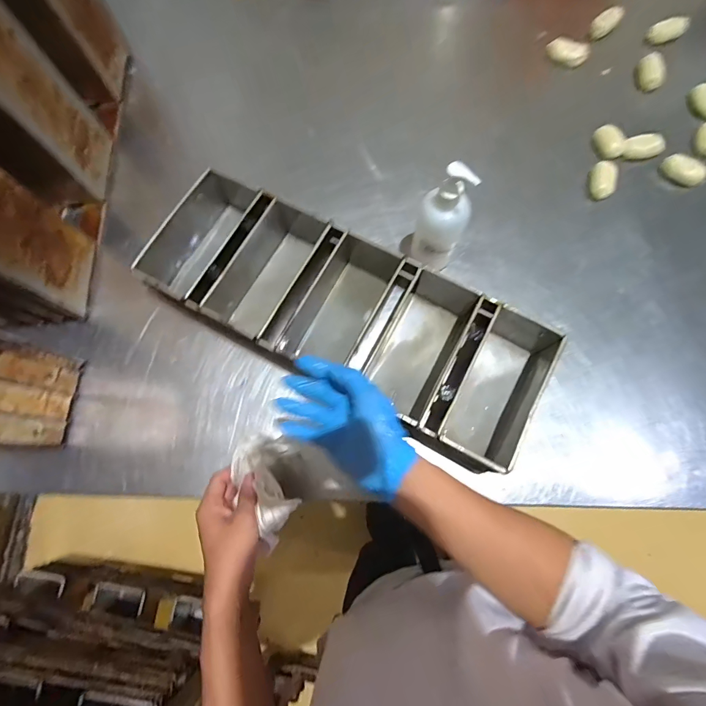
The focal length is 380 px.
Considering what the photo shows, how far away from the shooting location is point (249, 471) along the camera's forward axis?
448 mm

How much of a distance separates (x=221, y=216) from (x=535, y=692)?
2.319ft

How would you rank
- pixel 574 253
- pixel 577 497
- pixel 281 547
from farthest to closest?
pixel 281 547 → pixel 574 253 → pixel 577 497

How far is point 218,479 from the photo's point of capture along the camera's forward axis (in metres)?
0.44

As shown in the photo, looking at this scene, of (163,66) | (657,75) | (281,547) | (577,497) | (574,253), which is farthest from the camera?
(281,547)

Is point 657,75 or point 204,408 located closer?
point 204,408

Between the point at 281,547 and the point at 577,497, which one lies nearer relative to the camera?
the point at 577,497

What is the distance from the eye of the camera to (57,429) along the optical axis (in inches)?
22.06

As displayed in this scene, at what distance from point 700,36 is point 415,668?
1.31 m

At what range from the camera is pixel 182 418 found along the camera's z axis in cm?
57.8

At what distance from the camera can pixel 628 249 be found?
640 millimetres

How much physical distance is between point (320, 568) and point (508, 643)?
1.29 meters

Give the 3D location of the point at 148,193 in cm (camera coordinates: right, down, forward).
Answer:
(-41.0, -32.0, 75.8)

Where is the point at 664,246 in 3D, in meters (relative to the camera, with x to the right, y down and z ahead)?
(0.534, -0.183, 0.648)

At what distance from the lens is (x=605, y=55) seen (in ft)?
2.46

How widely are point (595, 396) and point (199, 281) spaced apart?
62.1 centimetres

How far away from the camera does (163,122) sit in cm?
78.1

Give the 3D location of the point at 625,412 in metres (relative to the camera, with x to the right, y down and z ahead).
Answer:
(0.413, 0.089, 0.572)

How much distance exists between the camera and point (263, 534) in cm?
42.5

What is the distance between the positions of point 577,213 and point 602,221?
0.164ft

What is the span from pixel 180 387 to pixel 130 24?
89.4 centimetres

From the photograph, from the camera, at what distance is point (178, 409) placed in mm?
580

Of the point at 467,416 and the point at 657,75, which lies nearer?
the point at 467,416
